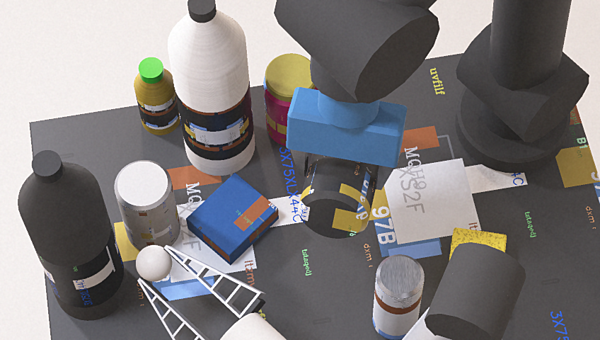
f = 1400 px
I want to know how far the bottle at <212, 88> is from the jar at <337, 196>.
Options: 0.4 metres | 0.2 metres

0.2 metres

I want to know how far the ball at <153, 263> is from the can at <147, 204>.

0.1 metres

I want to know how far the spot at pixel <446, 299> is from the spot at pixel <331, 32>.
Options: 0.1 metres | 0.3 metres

0.3 metres

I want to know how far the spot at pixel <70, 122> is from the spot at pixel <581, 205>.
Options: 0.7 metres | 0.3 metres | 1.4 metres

0.7 metres

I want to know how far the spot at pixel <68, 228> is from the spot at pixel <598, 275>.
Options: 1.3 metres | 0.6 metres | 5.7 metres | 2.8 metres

0.6 metres

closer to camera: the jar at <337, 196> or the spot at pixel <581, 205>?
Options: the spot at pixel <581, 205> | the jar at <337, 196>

the jar at <337, 196>

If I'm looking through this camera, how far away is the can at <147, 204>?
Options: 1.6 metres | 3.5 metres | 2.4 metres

1.6 metres

